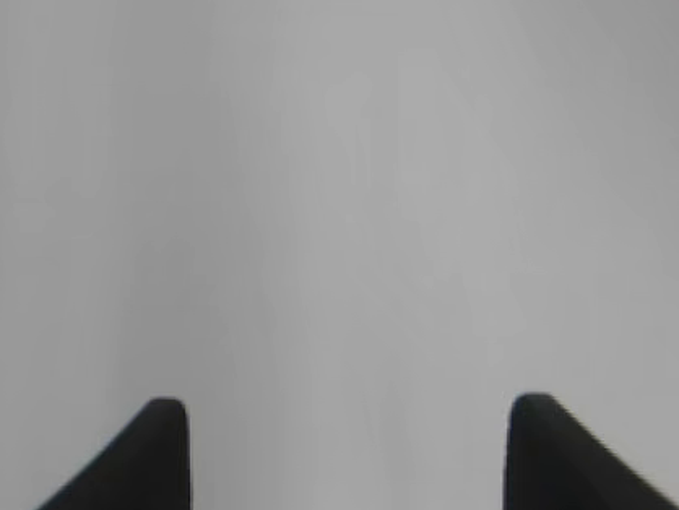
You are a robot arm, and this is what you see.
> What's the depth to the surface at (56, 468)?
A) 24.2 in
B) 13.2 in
B
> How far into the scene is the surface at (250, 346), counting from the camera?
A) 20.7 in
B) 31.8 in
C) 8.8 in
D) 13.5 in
D
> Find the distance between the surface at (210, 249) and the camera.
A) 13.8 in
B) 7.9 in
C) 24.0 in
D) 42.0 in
A
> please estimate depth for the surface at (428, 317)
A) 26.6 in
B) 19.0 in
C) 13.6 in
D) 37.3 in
C
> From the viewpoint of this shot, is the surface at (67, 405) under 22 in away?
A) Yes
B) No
A
